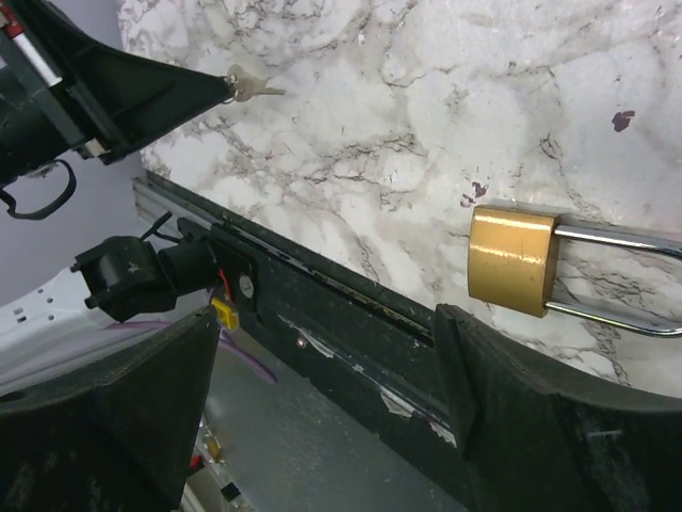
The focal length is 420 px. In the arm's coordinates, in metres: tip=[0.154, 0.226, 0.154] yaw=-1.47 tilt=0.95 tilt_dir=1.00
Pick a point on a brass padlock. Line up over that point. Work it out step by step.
Brass padlock: at (513, 242)
Spot straight below the gripper: (502, 241)
Gap right in the image ≈ 0.006 m
Gap up in the image ≈ 0.000 m
Image right, in the arm's axes = (cos(yaw), sin(yaw)) = (cos(-1.47), sin(-1.47)) = (0.101, -0.995)
Image up, in the arm's axes = (-sin(yaw), cos(yaw)) = (0.995, 0.101)
Move = gap right · image right + gap up · image up = 0.006 · (0.101, -0.995) + 0.000 · (0.995, 0.101) = (0.001, -0.006) m
Target = tip + move = (0.154, 0.226) + (0.001, -0.006) = (0.155, 0.220) m
Distance to move = √(0.001² + (-0.006)²) = 0.006 m
Lined up before the move (within 0.02 m)? 0.006 < 0.02, so yes
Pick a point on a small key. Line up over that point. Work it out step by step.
Small key: at (249, 85)
Spot straight below the gripper: (502, 241)
Gap right in the image ≈ -0.185 m
Gap up in the image ≈ 0.087 m
Image right, in the arm's axes = (cos(yaw), sin(yaw)) = (cos(-1.47), sin(-1.47)) = (0.101, -0.995)
Image up, in the arm's axes = (-sin(yaw), cos(yaw)) = (0.995, 0.101)
Move = gap right · image right + gap up · image up = -0.185 · (0.101, -0.995) + 0.087 · (0.995, 0.101) = (0.068, 0.193) m
Target = tip + move = (0.154, 0.226) + (0.068, 0.193) = (0.222, 0.419) m
Distance to move = √(0.068² + 0.193²) = 0.205 m
Lined up before the move (within 0.02 m)? 0.205 ≥ 0.02, so no
